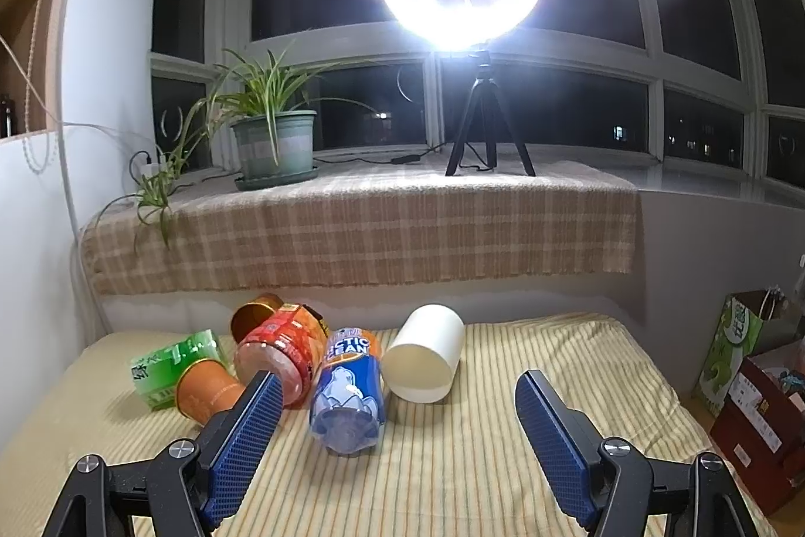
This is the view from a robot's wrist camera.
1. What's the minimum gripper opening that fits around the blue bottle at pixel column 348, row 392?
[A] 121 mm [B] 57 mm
[B] 57 mm
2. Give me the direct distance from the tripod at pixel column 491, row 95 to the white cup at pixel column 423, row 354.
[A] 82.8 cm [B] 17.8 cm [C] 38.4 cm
[C] 38.4 cm
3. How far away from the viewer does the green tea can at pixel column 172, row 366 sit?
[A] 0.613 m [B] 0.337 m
[B] 0.337 m
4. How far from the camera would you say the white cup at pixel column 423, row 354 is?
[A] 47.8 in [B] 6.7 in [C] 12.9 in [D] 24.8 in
[C] 12.9 in
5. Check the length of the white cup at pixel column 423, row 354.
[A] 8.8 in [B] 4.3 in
[B] 4.3 in
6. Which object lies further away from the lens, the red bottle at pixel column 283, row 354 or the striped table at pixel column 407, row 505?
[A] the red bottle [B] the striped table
[A] the red bottle
